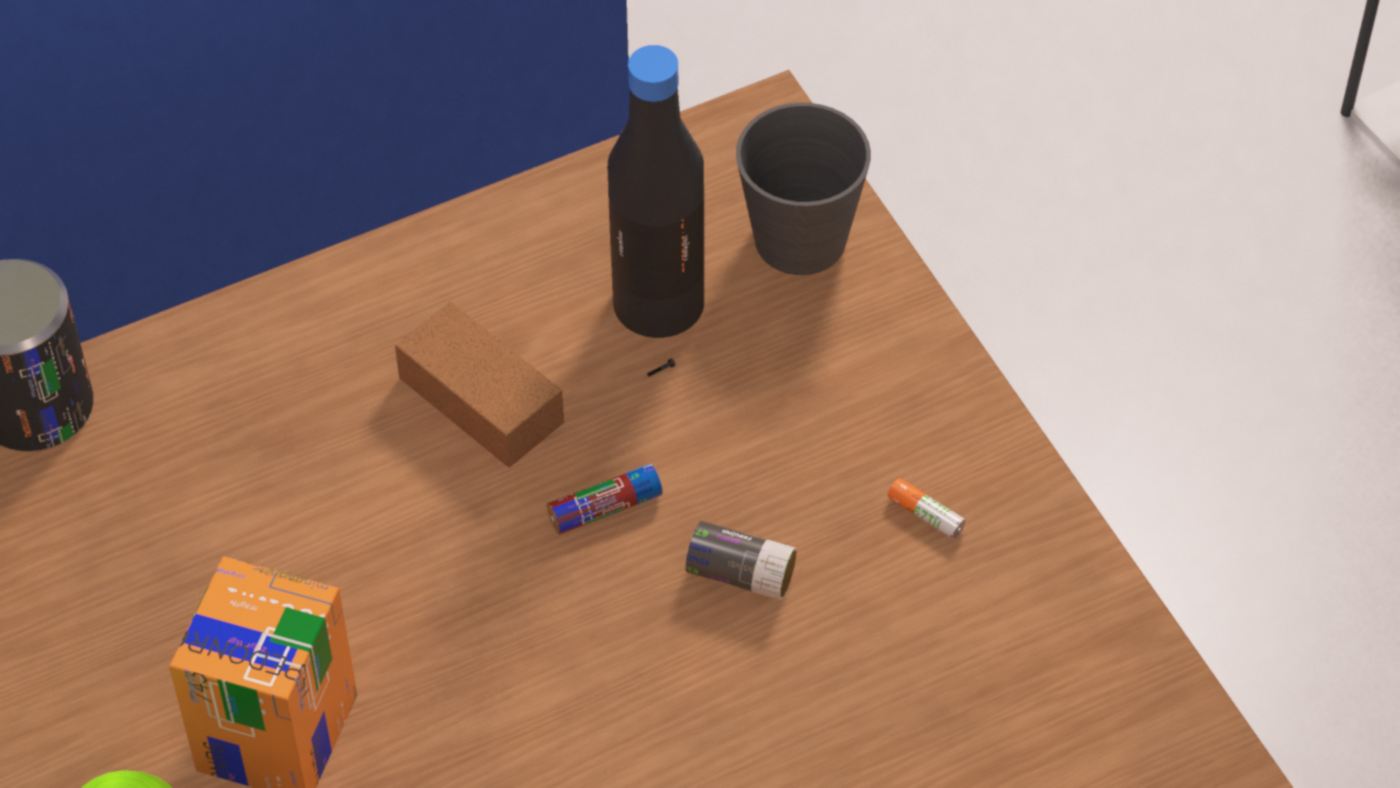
Give me the difference in range between pixel column 1269, row 579 and the box at pixel column 480, row 384, the first being farther. Round it.
0.7 m.
Where along the depth axis is pixel column 318, row 697, counting from the camera? Round it.
1.9 m.
What's the camera's distance to the battery at pixel column 741, row 560? Round it.
2.0 m.
How far back from the lens is pixel column 818, row 142? Round it.
2.1 m.
Depth of pixel column 557, row 153 from the viewer? Round it.
2.7 m.
What's the z-distance of the bottle at pixel column 656, row 205 from the camera? Round it.
2.0 m.
need distance pixel column 818, row 142 to pixel column 91, row 462
Round it.
0.5 m.
What distance is pixel column 91, row 462 from the camera at? Round it.
2.0 m.
